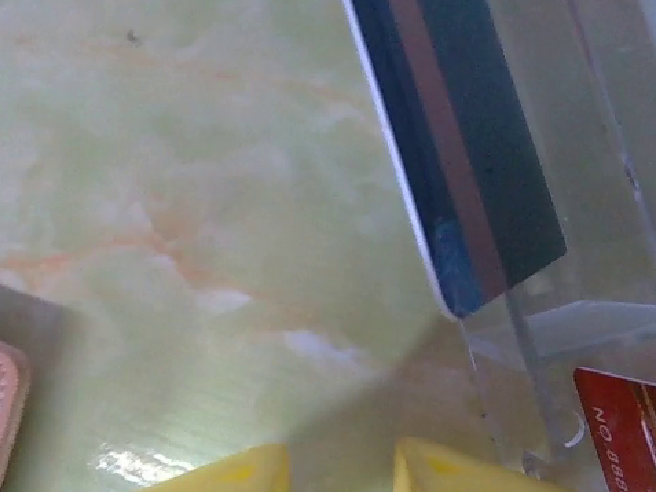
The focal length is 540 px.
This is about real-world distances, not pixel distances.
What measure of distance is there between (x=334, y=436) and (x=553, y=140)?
0.216ft

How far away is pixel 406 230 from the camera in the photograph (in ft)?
0.318

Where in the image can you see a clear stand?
[630,256]

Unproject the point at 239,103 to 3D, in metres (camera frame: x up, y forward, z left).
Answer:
(0.027, 0.103, 0.017)

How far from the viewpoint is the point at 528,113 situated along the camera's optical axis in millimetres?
94

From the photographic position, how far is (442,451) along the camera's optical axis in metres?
0.083

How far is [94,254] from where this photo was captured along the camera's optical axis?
108 mm

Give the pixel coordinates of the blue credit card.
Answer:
[465,132]

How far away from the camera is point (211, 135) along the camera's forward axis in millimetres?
104

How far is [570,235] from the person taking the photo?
0.092 metres

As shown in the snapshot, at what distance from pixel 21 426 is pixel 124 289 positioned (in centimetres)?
3.7

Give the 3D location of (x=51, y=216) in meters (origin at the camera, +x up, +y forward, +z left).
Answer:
(0.006, 0.109, 0.057)

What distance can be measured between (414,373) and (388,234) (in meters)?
0.026

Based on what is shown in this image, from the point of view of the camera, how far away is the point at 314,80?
0.100 metres

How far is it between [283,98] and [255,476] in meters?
0.066

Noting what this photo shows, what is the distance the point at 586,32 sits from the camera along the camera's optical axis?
0.092 m
